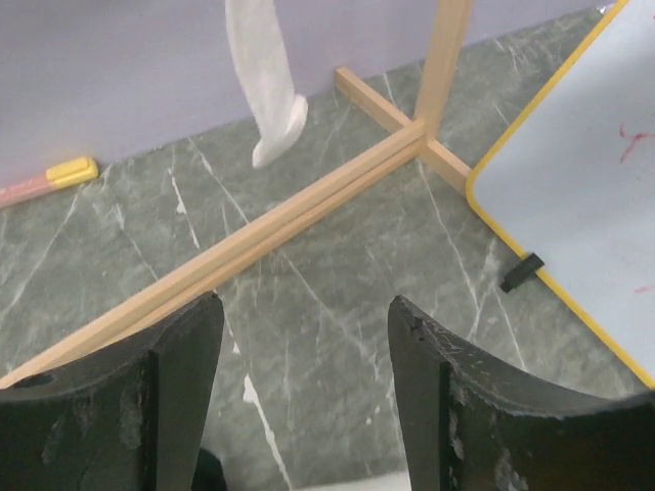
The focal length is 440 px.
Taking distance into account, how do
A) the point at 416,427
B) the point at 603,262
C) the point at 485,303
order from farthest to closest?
the point at 485,303
the point at 603,262
the point at 416,427

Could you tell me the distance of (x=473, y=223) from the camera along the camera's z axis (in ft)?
1.37

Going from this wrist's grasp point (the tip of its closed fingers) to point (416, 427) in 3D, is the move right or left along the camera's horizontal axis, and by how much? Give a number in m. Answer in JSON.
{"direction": "right", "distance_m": 0.029}

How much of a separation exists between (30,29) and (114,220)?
16.9 cm

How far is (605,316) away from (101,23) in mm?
464

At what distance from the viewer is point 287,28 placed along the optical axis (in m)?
0.44

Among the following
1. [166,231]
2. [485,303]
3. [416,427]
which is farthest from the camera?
[166,231]

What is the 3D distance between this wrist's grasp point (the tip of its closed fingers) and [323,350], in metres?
0.21

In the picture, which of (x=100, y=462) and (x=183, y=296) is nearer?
(x=100, y=462)

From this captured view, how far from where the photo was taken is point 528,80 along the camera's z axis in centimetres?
52.5

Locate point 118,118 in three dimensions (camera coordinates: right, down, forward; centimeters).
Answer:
(-20.6, -12.6, 43.1)

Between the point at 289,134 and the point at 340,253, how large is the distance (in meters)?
0.19

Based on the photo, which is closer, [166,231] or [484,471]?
[484,471]

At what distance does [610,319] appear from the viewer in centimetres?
32.9

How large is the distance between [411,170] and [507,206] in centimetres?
10.9

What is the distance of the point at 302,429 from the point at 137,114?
33.7cm

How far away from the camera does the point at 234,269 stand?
0.38 m

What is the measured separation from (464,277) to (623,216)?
127mm

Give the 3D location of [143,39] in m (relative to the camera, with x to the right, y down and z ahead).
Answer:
(-0.163, -0.183, 0.388)

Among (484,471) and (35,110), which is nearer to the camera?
(484,471)

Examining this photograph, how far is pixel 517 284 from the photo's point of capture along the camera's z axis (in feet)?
1.18

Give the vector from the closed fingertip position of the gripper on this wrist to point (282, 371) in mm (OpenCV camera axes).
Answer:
(-27, 81, 196)

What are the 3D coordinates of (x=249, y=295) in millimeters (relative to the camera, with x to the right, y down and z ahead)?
(-67, 43, 380)

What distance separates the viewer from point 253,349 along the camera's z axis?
0.35 metres

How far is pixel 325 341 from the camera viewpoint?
0.36 meters

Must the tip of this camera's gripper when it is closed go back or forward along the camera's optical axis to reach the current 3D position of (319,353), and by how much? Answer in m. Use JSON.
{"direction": "forward", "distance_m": 0.203}

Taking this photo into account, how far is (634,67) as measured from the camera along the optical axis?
313 mm
